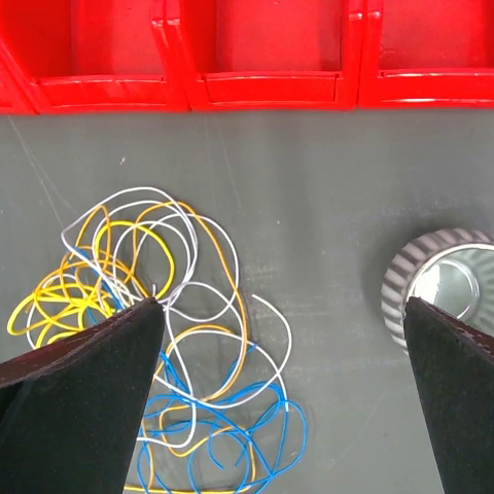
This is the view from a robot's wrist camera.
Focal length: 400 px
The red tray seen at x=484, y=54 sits 27.5 cm from the gripper's fingertips.
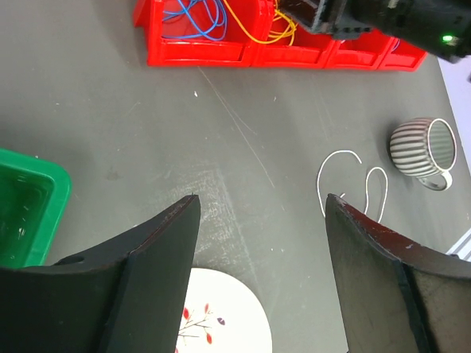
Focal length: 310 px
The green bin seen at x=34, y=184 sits 19.9 cm from the gripper's fingertips.
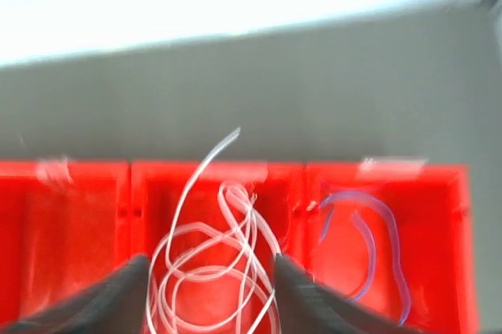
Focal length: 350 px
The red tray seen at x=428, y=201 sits 21.1 cm from the gripper's fingertips.
